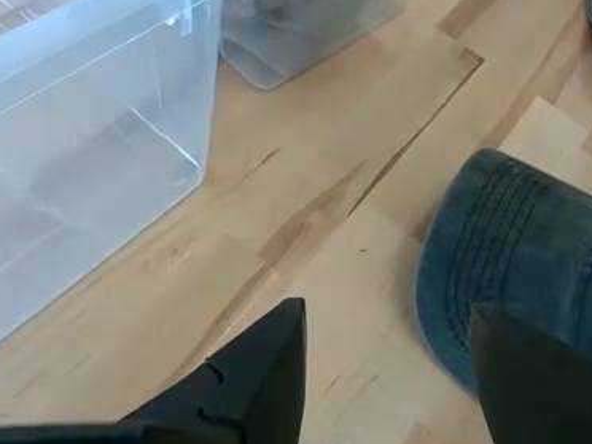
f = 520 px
Question: So how far away from us is the spot at (452, 287) in this picture (cm)? Answer in a sentence.
Answer: The range from the camera to the spot at (452, 287) is 25.0cm.

Question: quick q: the spot at (459, 32) under 98cm from the cam?
Answer: yes

Question: Which has more distance from the camera: the spot at (215, 179) or the spot at (104, 355)? Answer in a sentence.
Answer: Of the spot at (104, 355) and the spot at (215, 179), the one sitting further away is the spot at (215, 179).

Question: please estimate depth for the spot at (277, 78)
In cm, please. Answer in a sentence.
Answer: The spot at (277, 78) lies at roughly 33.2cm from the camera.

